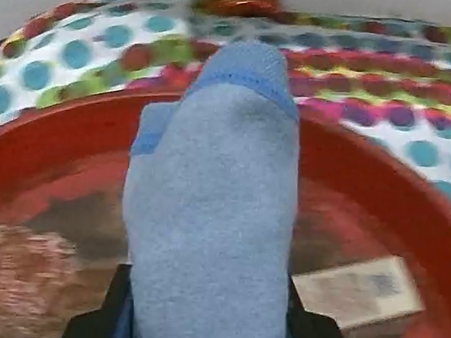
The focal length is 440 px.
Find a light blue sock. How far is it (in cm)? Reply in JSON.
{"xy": [210, 186], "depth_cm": 10.0}
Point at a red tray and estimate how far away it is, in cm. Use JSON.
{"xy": [365, 206], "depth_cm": 23.1}
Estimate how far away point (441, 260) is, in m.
0.190
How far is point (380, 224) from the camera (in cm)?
22.5
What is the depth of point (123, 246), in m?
0.228
